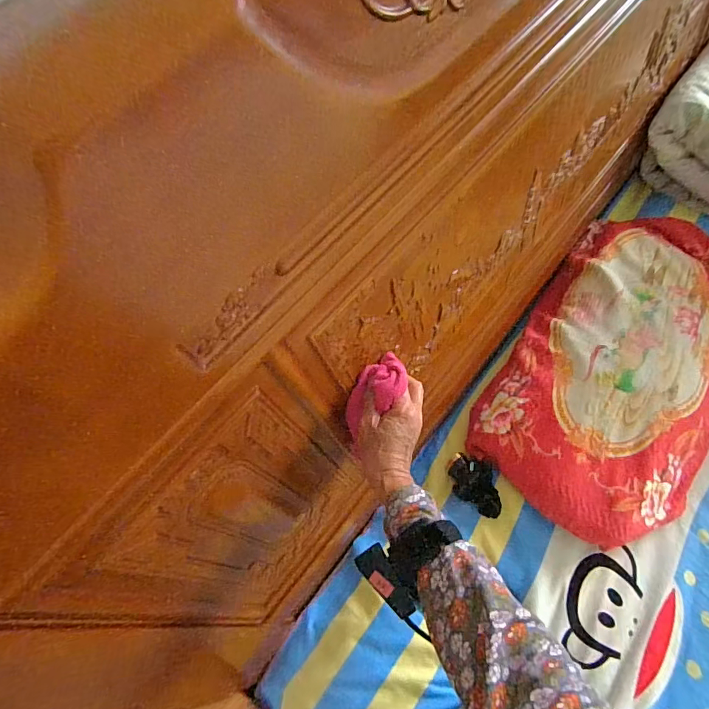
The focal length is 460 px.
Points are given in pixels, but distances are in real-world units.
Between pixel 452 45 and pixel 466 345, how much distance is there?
43.0cm

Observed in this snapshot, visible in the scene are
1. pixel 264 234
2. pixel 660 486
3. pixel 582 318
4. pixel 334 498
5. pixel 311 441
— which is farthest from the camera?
pixel 582 318

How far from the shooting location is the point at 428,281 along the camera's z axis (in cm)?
52.1

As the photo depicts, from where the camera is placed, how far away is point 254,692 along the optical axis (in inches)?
28.62

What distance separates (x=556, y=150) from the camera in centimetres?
60.9

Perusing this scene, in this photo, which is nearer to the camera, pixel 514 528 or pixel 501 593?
pixel 501 593

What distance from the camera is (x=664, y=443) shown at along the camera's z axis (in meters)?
0.68

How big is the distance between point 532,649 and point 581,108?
65.6 cm

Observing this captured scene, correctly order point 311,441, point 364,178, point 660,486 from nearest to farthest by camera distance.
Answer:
point 364,178, point 311,441, point 660,486

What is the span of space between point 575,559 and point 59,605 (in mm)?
669

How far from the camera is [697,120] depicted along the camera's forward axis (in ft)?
2.68

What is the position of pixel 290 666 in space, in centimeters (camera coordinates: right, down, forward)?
(-9.6, 49.0, 70.9)

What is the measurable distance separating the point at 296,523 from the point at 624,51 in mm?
783

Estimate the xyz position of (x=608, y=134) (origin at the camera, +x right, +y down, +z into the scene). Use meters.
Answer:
(0.433, -0.371, 0.735)

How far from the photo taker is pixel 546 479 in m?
0.69

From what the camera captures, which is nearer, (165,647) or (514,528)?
(165,647)

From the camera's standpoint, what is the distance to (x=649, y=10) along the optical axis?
0.61 m

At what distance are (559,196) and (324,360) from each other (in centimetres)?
50.9

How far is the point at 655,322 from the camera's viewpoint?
749 mm

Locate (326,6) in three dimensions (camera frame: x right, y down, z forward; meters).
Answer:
(-0.014, -0.201, 0.280)

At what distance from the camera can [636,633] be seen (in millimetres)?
624

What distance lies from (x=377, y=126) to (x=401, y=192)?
7.0cm

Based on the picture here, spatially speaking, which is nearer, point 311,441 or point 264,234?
point 264,234
